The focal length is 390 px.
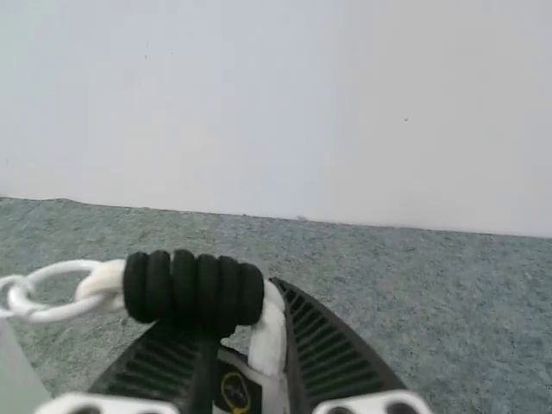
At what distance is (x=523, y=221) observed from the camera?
43.4 centimetres

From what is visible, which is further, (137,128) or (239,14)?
(137,128)

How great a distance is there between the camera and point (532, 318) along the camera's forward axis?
0.321 metres

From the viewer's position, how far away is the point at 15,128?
47.0 centimetres

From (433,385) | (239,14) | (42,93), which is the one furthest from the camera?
(42,93)

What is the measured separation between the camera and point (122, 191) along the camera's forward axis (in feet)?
1.637

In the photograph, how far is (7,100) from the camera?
44.5 centimetres

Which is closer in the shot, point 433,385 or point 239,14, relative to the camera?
point 433,385

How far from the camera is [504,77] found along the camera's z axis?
0.354 meters

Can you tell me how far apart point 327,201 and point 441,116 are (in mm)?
152

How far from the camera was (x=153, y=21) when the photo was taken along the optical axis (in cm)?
36.5

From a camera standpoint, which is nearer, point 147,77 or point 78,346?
point 78,346

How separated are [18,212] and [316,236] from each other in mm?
363

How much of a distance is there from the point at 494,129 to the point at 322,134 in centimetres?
16.8

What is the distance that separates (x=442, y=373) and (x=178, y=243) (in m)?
0.280

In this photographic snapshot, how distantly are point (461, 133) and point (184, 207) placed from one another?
1.072 ft

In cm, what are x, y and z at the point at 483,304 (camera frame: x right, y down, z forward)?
(17.0, 8.3, 33.4)

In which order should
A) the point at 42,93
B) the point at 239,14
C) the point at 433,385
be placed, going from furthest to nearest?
the point at 42,93
the point at 239,14
the point at 433,385

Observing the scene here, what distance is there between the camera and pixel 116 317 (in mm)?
331

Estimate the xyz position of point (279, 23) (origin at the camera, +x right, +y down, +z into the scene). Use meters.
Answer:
(-0.004, -0.166, 0.353)

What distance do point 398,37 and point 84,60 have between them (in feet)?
1.017

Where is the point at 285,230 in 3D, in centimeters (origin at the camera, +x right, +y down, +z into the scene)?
(0.2, 2.6, 42.9)

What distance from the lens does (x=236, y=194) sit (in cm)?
47.3
